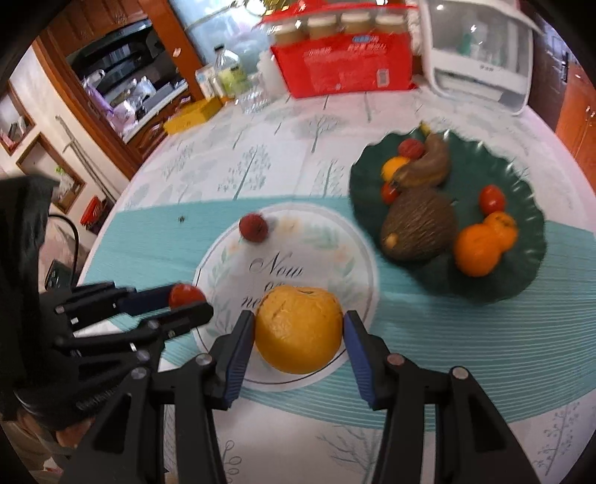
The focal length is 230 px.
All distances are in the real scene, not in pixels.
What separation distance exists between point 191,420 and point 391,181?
0.212 m

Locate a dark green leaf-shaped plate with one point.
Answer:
[522,223]

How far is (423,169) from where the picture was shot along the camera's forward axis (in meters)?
0.181

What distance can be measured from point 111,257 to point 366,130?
20.71 inches

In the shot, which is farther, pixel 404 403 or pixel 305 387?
pixel 305 387

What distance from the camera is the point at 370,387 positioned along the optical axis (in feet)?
0.233

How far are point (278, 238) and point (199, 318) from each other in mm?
134

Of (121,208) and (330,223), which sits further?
(121,208)

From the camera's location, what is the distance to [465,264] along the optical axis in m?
0.153

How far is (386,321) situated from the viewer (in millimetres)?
177

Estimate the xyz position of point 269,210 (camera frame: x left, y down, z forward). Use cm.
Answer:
(3.5, -5.6, 27.3)

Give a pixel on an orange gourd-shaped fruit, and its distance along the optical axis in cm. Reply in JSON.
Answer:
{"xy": [484, 244], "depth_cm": 14.1}

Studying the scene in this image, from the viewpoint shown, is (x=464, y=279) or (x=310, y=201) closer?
(x=464, y=279)

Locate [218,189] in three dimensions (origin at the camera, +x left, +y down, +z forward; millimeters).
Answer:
(124, -104, 328)

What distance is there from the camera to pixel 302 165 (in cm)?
30.1

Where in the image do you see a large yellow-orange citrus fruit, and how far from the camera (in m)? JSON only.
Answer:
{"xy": [299, 330], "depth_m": 0.109}

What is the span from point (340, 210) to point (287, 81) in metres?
0.372

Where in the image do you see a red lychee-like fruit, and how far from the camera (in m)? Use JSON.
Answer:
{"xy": [253, 228], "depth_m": 0.235}

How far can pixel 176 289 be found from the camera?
0.150m

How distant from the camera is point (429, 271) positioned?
0.542 feet

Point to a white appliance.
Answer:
(481, 56)

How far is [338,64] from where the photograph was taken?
0.331m

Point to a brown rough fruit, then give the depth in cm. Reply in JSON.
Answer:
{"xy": [419, 228], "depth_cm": 15.0}
